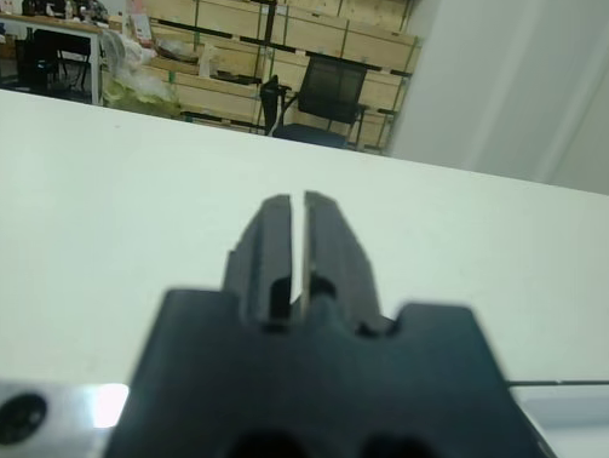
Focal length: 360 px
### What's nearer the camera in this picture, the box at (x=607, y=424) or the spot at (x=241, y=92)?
The box at (x=607, y=424)

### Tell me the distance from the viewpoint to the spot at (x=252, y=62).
2.73 m

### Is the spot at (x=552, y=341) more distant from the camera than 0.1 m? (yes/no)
Yes

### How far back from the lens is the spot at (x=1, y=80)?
2.90 m

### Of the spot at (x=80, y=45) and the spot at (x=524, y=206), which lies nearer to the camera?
The spot at (x=524, y=206)

